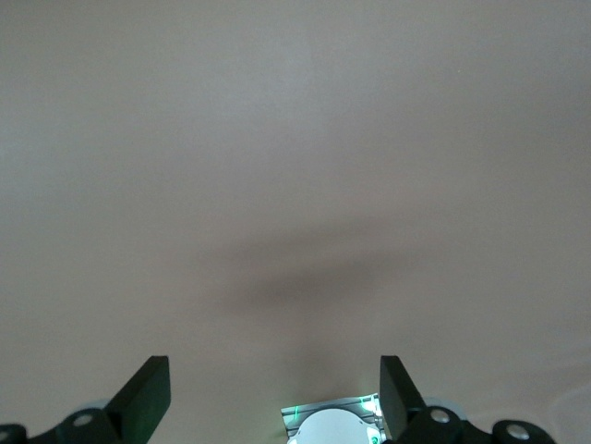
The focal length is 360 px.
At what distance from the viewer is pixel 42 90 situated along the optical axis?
56.5 cm

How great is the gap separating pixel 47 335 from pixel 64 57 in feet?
1.617

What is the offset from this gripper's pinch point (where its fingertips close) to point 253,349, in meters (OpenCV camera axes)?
(-0.074, 0.169, 0.509)

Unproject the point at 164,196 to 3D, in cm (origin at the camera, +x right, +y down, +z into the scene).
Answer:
(-22.6, -5.0, 60.5)

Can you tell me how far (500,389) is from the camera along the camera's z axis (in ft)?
2.271

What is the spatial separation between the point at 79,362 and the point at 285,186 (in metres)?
0.522

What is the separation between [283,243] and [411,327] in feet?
0.936

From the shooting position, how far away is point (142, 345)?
67.2 centimetres

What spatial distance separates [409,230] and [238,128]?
1.100 feet

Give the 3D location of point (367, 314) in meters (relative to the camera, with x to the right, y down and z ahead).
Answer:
(0.126, 0.161, 0.655)

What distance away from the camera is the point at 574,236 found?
619 millimetres

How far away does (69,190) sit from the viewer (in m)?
0.603

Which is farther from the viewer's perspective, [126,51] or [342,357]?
[342,357]

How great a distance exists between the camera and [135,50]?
1.808 ft

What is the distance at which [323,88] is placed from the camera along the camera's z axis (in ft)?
1.849

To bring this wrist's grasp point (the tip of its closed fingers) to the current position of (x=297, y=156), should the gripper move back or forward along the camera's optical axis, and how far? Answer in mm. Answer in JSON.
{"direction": "forward", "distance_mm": 424}

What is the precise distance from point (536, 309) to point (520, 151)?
0.961 feet

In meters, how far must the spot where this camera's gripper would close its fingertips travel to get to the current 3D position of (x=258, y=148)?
0.465

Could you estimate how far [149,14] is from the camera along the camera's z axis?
53.9 centimetres

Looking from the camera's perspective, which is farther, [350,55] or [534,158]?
[534,158]

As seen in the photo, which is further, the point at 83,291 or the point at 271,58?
the point at 83,291

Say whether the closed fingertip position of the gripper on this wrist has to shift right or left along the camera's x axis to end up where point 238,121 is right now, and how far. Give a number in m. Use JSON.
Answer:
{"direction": "left", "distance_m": 0.086}

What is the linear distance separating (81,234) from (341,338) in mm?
500

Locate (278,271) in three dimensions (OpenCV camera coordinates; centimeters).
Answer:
(-3.5, 8.0, 63.6)

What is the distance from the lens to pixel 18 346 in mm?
673
